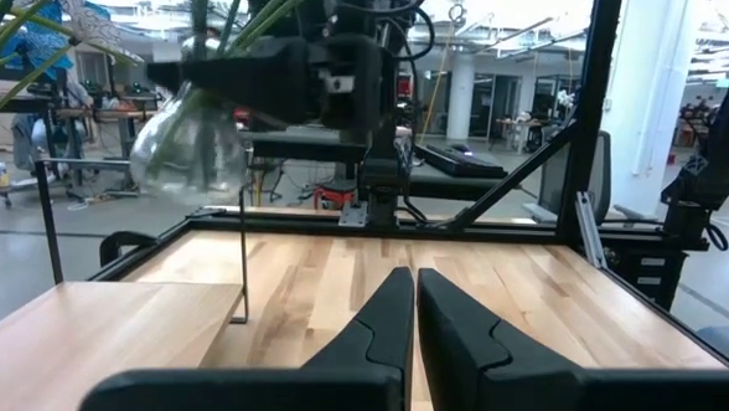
Distance, point 174,163 to point 634,155?
A) 866 cm
B) 184 cm
C) 1879 cm
D) 399 cm
D)
Which lies at the greater depth: point 299,248 or point 634,155?
A) point 299,248
B) point 634,155
B)
How far does point 547,297 sit from point 299,248?
A) 67 cm
B) 40 cm
B)
State how much farther from the camera point 521,262 is than point 547,297.
A) 6 cm
B) 20 cm
C) 11 cm
C)
What's the distance to point 182,157 from the camera position?
A) 9 cm
B) 24 cm
C) 14 cm
B)
depth from camera for point 174,163
A) 11 cm
B) 52 cm
C) 113 cm
D) 24 cm
D)
Where along the depth axis is point 336,266, counting from the camera?
A) 254 cm
B) 127 cm
C) 63 cm
D) 507 cm
C)
